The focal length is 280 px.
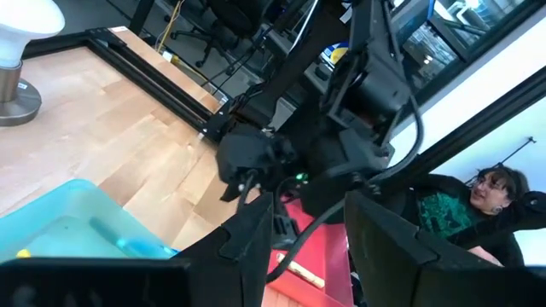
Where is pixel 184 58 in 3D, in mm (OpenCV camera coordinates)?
(-791, -852, 2394)

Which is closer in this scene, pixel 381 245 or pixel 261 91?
pixel 381 245

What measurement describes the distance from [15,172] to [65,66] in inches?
10.11

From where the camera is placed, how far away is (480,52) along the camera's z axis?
2627 millimetres

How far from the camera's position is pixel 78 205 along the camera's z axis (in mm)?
362

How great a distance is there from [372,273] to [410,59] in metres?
3.447

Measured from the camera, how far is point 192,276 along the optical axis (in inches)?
1.47

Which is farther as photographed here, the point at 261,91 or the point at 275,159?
the point at 261,91

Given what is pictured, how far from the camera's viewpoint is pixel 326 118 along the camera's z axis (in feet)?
0.936

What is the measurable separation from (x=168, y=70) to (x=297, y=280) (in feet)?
1.947

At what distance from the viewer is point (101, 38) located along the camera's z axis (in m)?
0.603

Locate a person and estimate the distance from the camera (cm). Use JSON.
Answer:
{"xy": [490, 205], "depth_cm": 118.7}

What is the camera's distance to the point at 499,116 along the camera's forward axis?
0.504 metres

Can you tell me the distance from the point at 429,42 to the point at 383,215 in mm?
3435

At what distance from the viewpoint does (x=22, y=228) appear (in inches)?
12.19

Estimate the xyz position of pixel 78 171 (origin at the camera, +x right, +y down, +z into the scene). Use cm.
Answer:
(-30.0, 2.4, 41.6)

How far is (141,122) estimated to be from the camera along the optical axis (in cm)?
55.9

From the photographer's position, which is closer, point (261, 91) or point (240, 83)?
point (261, 91)
